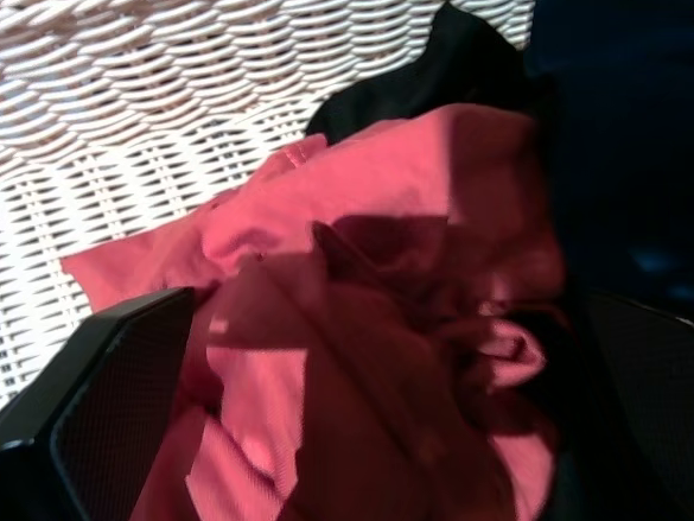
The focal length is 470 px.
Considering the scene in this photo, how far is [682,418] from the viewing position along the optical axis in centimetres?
8.0

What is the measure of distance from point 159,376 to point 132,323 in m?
0.015

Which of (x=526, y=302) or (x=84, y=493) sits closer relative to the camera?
(x=84, y=493)

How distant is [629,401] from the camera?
0.296ft

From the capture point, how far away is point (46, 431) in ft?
0.197

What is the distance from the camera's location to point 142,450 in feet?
0.277

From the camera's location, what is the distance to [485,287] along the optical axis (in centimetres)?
11.4

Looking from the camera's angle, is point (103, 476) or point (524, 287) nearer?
point (103, 476)

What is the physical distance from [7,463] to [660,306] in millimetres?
106

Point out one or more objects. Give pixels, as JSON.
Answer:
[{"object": "coral garment", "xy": [379, 229]}]

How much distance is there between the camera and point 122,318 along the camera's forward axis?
8.1 cm

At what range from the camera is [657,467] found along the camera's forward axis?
3.24 inches

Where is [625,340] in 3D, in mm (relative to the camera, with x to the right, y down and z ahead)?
(55, 16, 92)

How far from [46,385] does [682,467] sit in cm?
10.3

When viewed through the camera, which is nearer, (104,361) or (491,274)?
(104,361)

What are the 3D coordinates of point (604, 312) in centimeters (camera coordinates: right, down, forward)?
(5.4, 1.1, 9.8)

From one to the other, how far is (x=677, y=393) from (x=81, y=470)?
0.097 m

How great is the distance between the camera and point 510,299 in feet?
0.376
